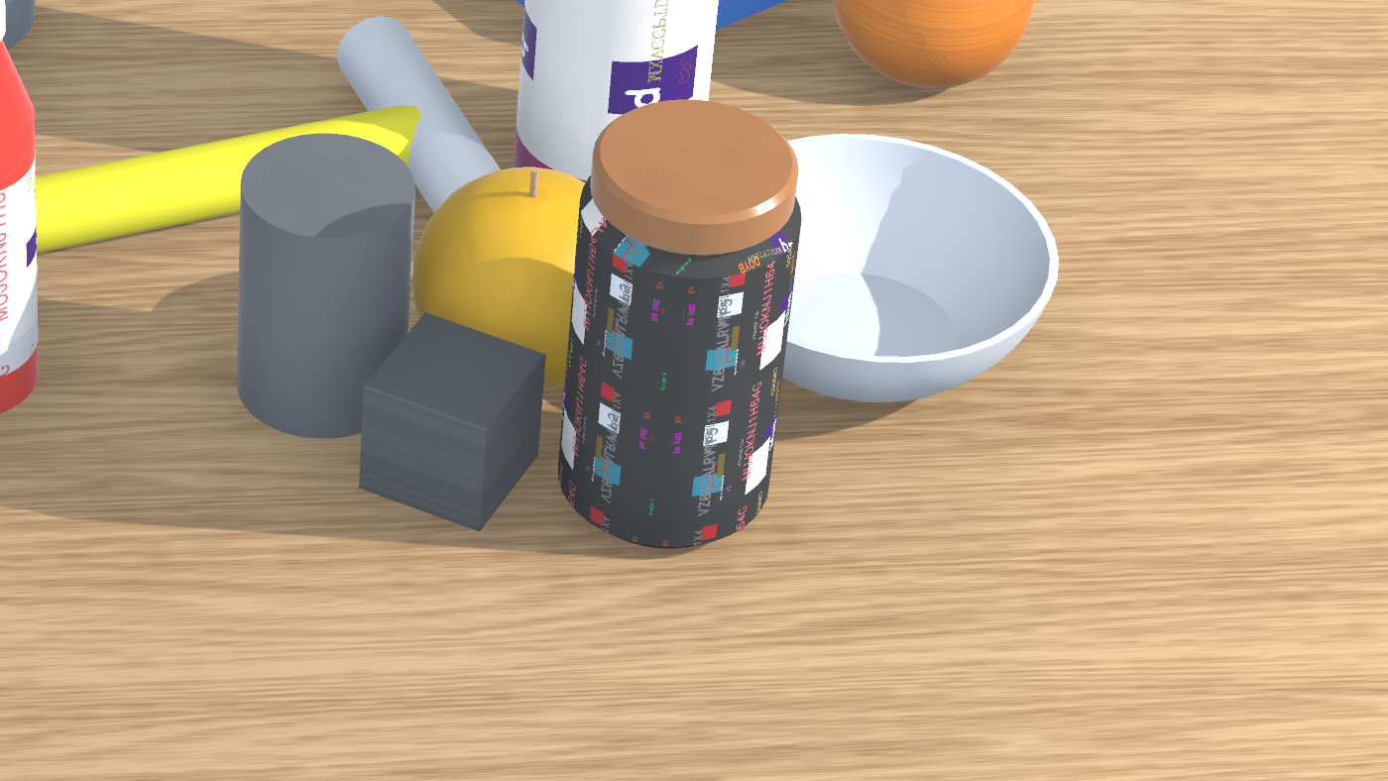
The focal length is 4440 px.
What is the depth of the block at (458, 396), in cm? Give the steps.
True size ≈ 5.9 cm
Edges: (419, 509), (482, 332)
Size in the image = √((482 − 419)² + (509 − 332)²) = 188 px
Depth = focal length × true size ÷ size in the image = 4440 × 5.9 ÷ 188 = 139.3 cm
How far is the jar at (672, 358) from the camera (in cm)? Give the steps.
True size ≈ 14.1 cm
Edges: (651, 546), (703, 100)
Size in the image = √((703 − 651)² + (546 − 100)²) = 449 px
Depth = focal length × true size ÷ size in the image = 4440 × 14.1 ÷ 449 = 139.4 cm
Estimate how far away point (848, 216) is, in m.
1.50
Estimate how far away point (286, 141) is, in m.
1.40
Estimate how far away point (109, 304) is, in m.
1.46
